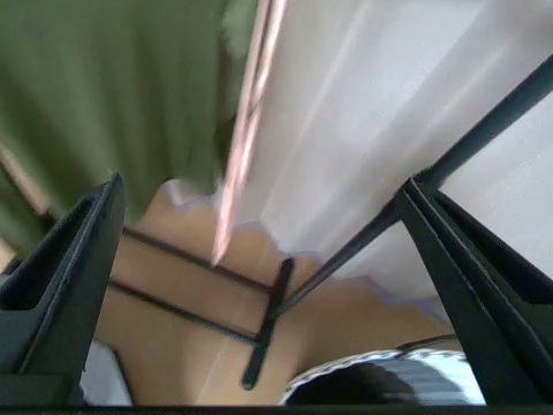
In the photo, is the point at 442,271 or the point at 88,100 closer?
the point at 442,271

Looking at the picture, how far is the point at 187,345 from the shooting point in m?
1.005

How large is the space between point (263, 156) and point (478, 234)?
0.835 m

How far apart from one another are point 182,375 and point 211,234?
0.400 m

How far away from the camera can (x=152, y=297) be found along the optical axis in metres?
1.026

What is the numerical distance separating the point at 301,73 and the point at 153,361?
0.806 meters

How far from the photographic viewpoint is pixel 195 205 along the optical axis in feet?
3.728

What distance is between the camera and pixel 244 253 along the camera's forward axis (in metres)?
1.118

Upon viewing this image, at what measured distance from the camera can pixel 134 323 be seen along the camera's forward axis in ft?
3.252

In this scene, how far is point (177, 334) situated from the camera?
39.67 inches

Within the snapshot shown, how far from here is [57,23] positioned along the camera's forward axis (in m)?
0.408

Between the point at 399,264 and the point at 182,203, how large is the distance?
25.53 inches

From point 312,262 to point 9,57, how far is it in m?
0.959

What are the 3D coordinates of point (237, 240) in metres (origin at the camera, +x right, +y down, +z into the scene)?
(-0.119, 0.100, 1.145)

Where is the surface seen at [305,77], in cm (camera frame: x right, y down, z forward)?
(5.4, -24.3, 70.9)

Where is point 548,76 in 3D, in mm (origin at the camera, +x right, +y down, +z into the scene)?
(191, -92, 283)

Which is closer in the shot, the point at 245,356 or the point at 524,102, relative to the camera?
the point at 524,102

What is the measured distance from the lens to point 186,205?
1128mm

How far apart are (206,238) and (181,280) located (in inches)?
5.71

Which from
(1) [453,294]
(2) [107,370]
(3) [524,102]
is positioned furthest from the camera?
(2) [107,370]

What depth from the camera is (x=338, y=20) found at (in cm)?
59.1

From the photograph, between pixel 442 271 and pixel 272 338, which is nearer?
pixel 442 271

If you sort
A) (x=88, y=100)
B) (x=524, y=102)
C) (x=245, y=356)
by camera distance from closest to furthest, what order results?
(x=524, y=102) → (x=88, y=100) → (x=245, y=356)
